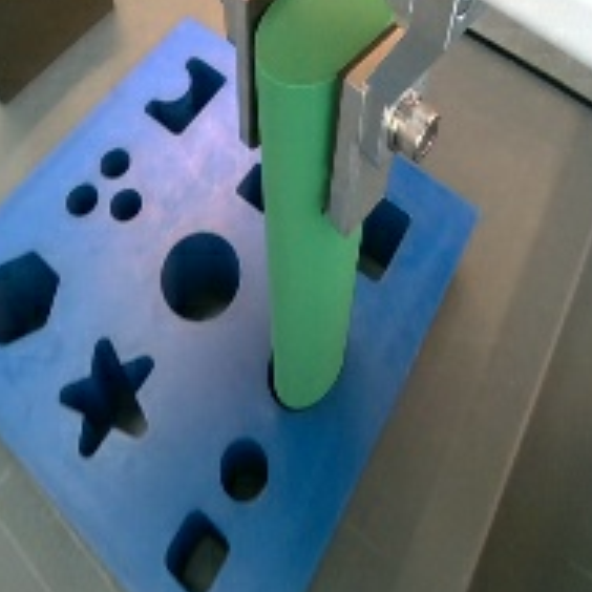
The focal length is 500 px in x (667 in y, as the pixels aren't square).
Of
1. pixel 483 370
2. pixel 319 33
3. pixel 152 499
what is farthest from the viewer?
pixel 483 370

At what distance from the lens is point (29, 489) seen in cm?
26.6

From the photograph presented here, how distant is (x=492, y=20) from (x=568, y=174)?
5.04 inches

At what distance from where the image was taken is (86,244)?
268 millimetres

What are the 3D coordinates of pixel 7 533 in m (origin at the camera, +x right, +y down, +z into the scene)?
(-0.151, 0.094, 0.257)

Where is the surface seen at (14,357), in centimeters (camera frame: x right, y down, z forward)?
(-14.0, 2.3, 24.0)

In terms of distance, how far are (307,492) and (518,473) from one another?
0.128 m

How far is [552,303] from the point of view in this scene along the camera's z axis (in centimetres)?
32.5

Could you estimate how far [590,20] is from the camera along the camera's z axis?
0.067m

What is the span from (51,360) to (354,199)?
0.179 metres

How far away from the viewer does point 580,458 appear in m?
0.241

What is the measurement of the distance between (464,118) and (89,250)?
0.286 meters

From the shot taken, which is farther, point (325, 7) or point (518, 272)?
point (518, 272)

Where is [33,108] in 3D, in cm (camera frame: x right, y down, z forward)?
(-20.6, -11.0, 37.1)

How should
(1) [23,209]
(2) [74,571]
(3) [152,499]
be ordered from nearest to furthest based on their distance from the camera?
(3) [152,499] → (2) [74,571] → (1) [23,209]

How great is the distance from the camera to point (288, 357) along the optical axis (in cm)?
20.9

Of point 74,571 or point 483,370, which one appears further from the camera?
point 483,370

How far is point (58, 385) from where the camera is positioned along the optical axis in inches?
9.30

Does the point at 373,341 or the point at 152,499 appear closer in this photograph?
the point at 152,499

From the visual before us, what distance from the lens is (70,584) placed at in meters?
0.250

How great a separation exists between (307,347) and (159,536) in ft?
0.293

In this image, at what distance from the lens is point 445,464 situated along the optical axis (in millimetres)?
283
